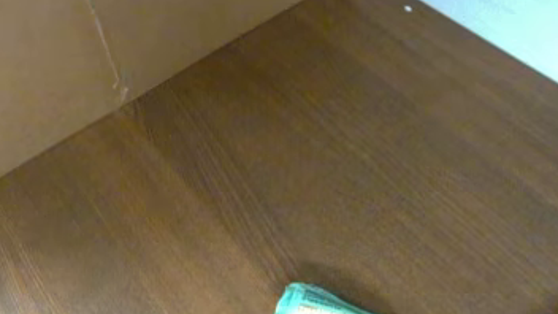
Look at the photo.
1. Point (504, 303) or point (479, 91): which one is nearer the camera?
Point (504, 303)
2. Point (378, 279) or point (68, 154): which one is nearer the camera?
Point (378, 279)
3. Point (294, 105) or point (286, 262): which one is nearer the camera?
Point (286, 262)
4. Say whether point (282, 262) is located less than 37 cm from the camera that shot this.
No
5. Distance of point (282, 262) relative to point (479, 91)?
32.5 cm
